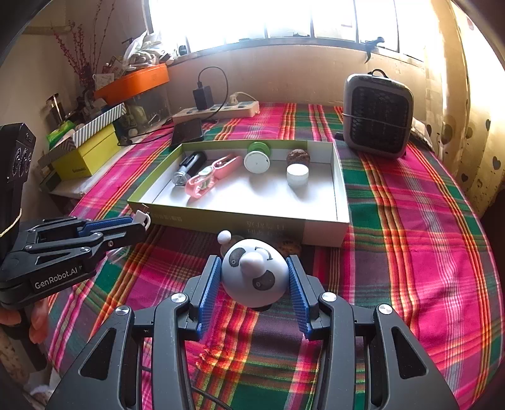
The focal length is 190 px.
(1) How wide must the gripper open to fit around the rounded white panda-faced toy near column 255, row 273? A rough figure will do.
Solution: About 4 cm across.
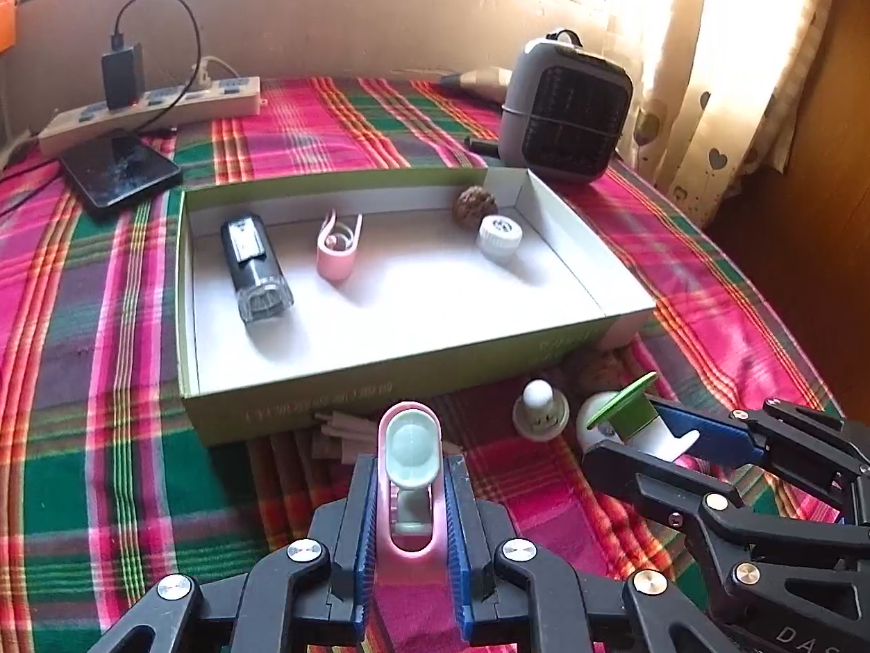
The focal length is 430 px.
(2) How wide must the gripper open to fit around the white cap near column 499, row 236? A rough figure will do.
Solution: About 3 cm across.
